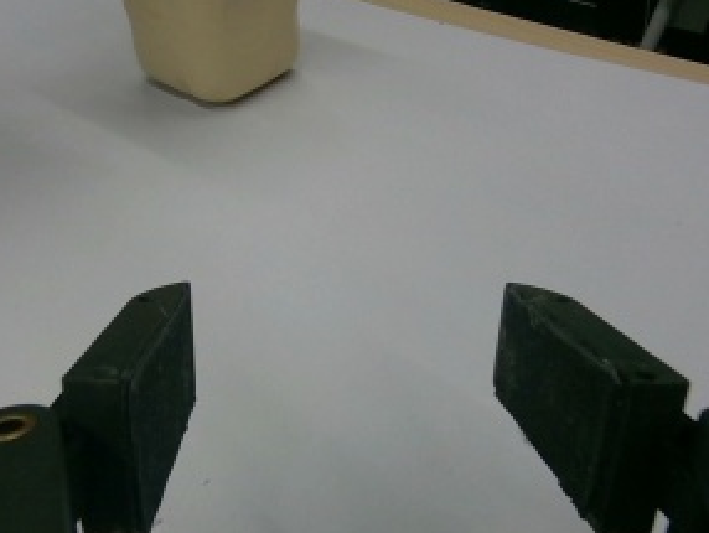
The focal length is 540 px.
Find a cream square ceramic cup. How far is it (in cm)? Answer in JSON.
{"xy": [216, 35], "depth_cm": 28.4}
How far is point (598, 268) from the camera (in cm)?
22.0
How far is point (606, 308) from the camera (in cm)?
20.5
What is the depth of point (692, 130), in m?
0.29
